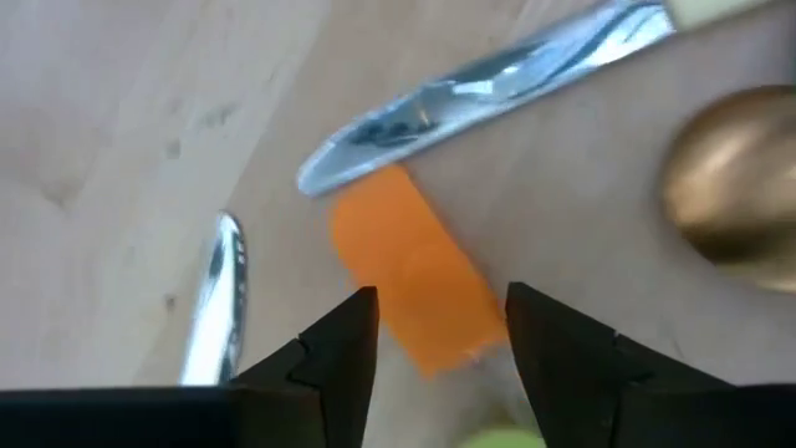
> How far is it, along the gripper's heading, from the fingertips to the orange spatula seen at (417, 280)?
Approximately 0.7 centimeters
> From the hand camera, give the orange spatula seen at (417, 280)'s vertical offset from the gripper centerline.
0.2 centimeters up
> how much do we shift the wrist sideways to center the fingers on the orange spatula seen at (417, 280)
0.6 centimeters left
